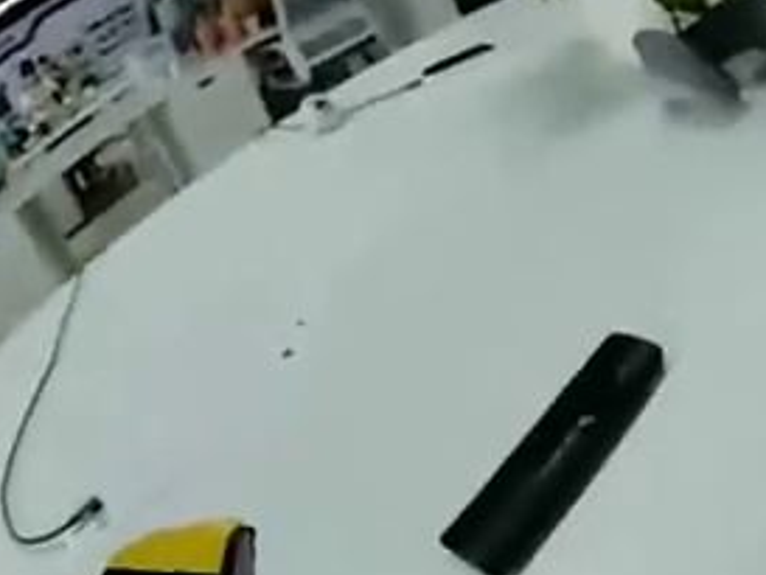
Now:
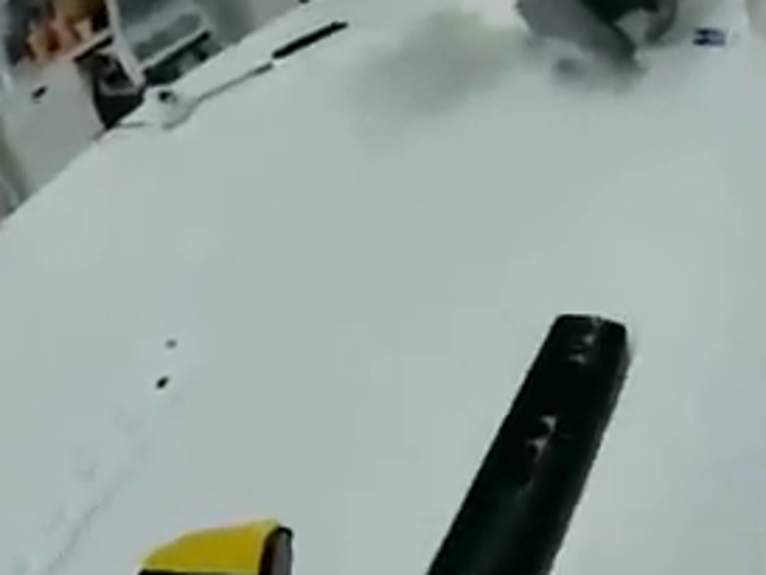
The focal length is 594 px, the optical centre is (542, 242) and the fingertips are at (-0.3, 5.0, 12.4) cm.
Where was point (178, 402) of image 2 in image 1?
[296, 372]
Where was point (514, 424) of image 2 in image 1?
[549, 421]
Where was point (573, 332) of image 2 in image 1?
[618, 349]
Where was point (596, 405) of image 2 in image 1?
[623, 409]
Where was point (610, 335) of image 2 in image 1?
[649, 354]
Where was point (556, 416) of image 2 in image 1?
[589, 416]
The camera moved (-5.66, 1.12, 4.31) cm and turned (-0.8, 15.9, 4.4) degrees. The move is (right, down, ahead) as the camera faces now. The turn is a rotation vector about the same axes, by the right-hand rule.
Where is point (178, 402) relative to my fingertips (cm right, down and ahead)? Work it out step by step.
Match in image 1: (296, 372)
Lens distortion: too large to triangulate
Depth by eye ≈ 28.8 cm
Right of the camera ≈ -21.1 cm
Down from the camera ≈ 9.2 cm
Offset = (right, down, depth) - fingertips = (-21.1, 9.2, 28.8) - (-0.3, 5.0, 12.4) = (-20.8, 4.2, 16.4) cm
Between the fingers? no
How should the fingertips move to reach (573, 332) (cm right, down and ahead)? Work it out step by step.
Match in image 1: (618, 349)
Lens distortion: small
Without the rotation = (618, 349) rotated by (0.8, -15.9, -4.4) degrees = (460, 341)
Parallax in x = 460 - 573 = -113 px
Pixels from centre = 460 - 542 = -82 px
Depth = (focal length * move right - pixels from centre * move ahead) / parallax = (594 * (-5.66) - (-82) * 4.31) / (-113) = (-3362.04 - (-353.42)) / (-113) = -3008.62 / (-113) = 26.6 cm
Right of the camera = (x - centre x) * depth / focal length = (573 - 542) * 26.6 / 594 = 1.4 cm
Down from the camera = (y - centre y) * depth / focal length = (332 - 242) * 26.6 / 594 = 4.0 cm
Offset = (right, down, depth) - fingertips = (1.4, 4.0, 26.6) - (-0.3, 5.0, 12.4) = (1.7, -1.0, 14.2) cm
Between the fingers? no
